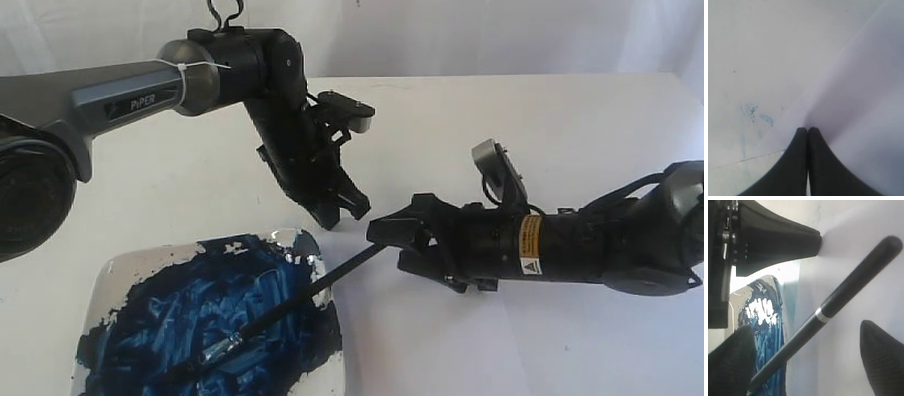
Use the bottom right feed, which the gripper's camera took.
Distance and direction, both horizontal and vertical, from the gripper's aim to the paper at pixel (x=894, y=295)? Measure in centimeters.
Answer:
right: 5.3 centimetres, up: 2.1 centimetres
from the fingertips, is the handle at pixel (x=846, y=288) under 2 centimetres away
Answer:
no
How far ahead of your fingertips is the paper at pixel (x=894, y=295), counting only the way the gripper faces? Measure in centimeters.
Answer:
about 1.6 centimetres
